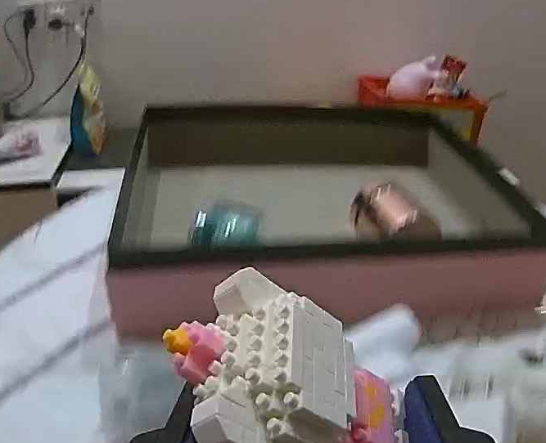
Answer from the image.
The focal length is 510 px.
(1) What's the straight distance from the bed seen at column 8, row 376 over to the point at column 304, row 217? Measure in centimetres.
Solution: 24.7 cm
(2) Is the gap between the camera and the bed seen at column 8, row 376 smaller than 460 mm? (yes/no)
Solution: yes
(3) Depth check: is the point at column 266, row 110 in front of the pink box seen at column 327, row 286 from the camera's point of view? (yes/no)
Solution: no
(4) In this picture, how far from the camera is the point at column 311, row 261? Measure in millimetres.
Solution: 269 mm
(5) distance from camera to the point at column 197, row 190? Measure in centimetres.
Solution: 42.5 cm
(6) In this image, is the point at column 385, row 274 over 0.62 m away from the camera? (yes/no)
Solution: no
